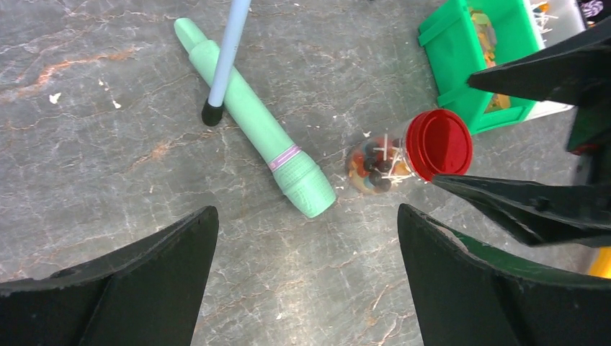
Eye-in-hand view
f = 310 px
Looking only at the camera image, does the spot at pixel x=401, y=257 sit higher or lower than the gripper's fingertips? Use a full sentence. In the camera image, the spot at pixel x=401, y=257 appears lower than the gripper's fingertips.
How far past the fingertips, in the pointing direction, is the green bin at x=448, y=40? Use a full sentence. Only counting the approach direction, the green bin is forward of the fingertip plane by 304 mm.
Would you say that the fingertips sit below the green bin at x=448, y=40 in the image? Yes.
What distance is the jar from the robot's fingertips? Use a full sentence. The jar is located 145 mm from the end effector's fingertips.
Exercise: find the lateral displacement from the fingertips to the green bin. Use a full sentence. The left/right gap between the gripper fingers and the green bin measures 182 mm to the right.
